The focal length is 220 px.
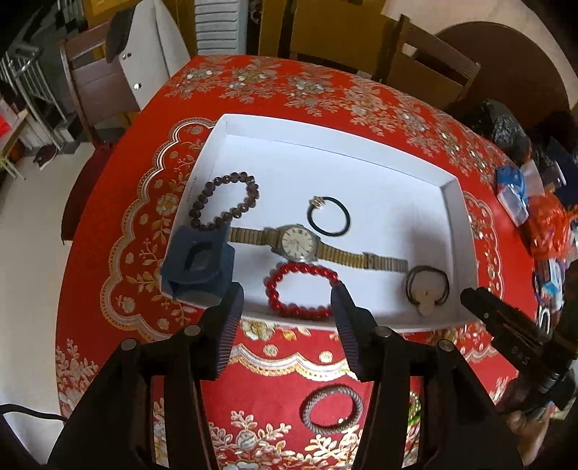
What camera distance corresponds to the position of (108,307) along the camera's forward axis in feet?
0.543

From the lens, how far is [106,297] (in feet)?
0.553

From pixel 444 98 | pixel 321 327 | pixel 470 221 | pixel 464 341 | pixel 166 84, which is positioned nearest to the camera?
pixel 321 327

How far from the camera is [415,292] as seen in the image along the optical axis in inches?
8.25

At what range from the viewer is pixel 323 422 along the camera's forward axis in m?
0.157

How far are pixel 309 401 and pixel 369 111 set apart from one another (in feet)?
1.359

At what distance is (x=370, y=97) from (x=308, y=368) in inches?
17.44

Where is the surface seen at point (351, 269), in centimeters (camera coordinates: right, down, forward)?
(6.4, 3.2, 21.2)

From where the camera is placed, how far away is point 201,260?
0.174m

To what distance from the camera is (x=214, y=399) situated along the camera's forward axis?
15.4 centimetres

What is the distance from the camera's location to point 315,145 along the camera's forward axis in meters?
0.256

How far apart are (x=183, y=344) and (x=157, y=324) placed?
0.450ft

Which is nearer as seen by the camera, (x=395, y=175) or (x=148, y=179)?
(x=148, y=179)

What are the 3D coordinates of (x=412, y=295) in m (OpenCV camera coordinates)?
(0.136, 0.064, 0.207)

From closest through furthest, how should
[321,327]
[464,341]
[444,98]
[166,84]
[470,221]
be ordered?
[321,327], [464,341], [470,221], [166,84], [444,98]

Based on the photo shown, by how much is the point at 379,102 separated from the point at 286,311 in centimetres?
39.4

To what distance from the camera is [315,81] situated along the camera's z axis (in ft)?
1.095

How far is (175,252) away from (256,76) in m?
0.339

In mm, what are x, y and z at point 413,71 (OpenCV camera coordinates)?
(455, -589, 531)

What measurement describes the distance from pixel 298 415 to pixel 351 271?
0.497 ft

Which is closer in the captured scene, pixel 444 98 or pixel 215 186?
pixel 215 186

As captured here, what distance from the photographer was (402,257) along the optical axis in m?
0.225

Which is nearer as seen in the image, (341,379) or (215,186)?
(341,379)
